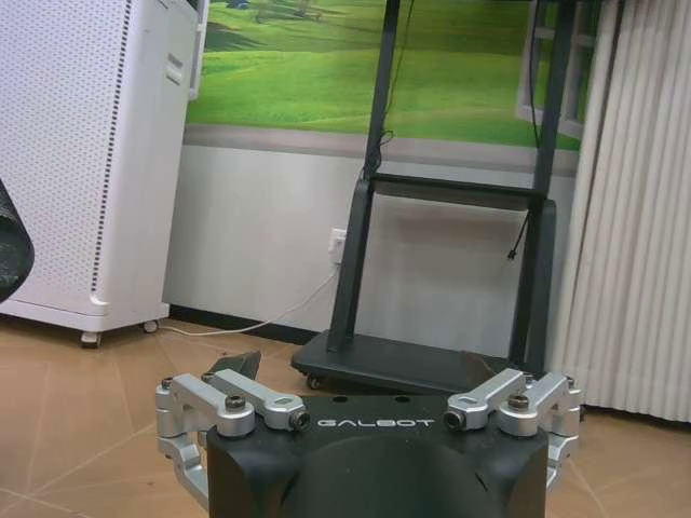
Input: please estimate depth for the point at 584,357
In m, please.
Output: approximately 1.17 m
Input: distance camera the point at 301,214
In m, please.
Output: approximately 1.52 m
Input: How far back from the lens is the point at 39,296, in m?
Output: approximately 1.14 m
Input: What's the z-distance of the point at 416,215 from the camera, in m?
Output: approximately 1.43 m
Input: camera to the point at 330,134 distance pls
In m, please.
Output: approximately 1.49 m
Input: What is the true 3D distance from the point at 584,357 to the point at 16,464, in m?
Output: approximately 1.29 m
